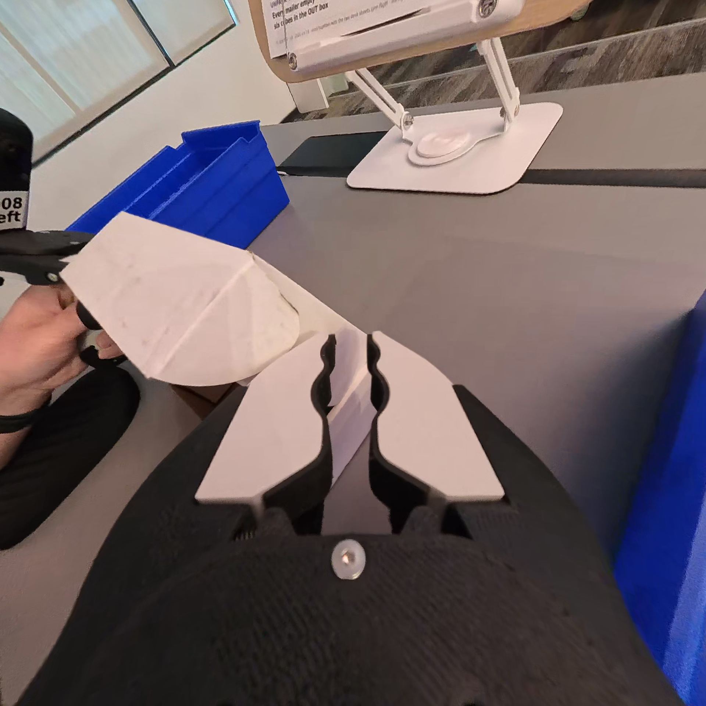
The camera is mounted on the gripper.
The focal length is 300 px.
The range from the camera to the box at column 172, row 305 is 12.1 cm.
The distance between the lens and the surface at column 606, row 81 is 151.9 cm.
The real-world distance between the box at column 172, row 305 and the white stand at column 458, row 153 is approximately 36.8 cm.
